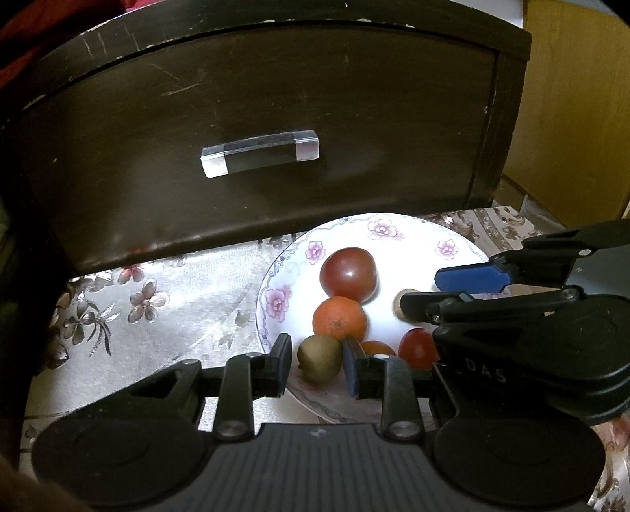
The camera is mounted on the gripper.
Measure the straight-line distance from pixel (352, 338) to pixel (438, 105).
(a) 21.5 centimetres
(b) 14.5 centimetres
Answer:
a
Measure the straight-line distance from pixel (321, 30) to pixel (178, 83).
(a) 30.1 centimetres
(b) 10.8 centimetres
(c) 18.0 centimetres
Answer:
b
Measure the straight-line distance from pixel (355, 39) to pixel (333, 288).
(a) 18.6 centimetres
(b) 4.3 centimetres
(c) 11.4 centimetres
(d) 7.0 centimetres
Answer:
a
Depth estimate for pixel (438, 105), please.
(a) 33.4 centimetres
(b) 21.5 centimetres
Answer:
b
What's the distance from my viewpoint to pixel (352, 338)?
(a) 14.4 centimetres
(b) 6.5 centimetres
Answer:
a
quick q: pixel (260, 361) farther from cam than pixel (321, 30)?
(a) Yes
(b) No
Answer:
b
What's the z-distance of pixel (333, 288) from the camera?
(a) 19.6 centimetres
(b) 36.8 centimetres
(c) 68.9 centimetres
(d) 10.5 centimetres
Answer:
a
